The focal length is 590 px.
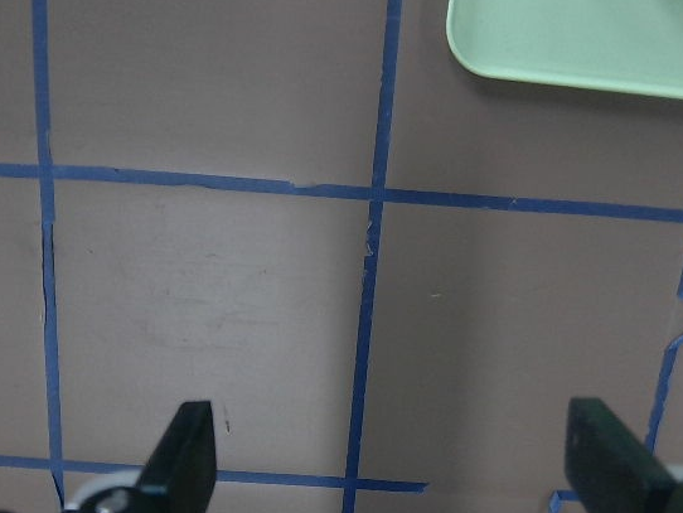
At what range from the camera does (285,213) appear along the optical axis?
431 millimetres

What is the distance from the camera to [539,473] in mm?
476

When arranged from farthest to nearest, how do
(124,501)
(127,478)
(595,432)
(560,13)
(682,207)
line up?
(127,478)
(682,207)
(560,13)
(595,432)
(124,501)

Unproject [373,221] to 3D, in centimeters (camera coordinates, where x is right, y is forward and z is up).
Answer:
(2.4, 43.3, 2.6)

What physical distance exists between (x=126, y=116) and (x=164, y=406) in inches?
8.71

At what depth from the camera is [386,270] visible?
440mm

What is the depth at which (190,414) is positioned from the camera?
134mm

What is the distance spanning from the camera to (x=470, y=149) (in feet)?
1.389

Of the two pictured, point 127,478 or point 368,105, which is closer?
point 368,105

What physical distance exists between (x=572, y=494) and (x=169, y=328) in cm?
35.4

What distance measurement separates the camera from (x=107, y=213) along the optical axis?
431 mm

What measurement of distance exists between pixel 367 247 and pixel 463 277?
0.076 m

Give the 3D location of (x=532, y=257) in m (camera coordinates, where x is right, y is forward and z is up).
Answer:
(0.143, 0.440, -0.001)

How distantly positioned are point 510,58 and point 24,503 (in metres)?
0.515

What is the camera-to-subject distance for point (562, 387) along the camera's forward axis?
46.1cm

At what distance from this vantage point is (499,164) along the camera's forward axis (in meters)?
0.425

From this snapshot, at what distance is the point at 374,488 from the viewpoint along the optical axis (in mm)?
479

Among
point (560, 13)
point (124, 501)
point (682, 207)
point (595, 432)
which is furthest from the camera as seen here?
point (682, 207)

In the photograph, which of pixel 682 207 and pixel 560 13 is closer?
pixel 560 13

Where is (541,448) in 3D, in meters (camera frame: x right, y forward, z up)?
(0.162, 0.472, -0.155)

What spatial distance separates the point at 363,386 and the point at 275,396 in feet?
0.228

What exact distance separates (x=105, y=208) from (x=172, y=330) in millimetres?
102
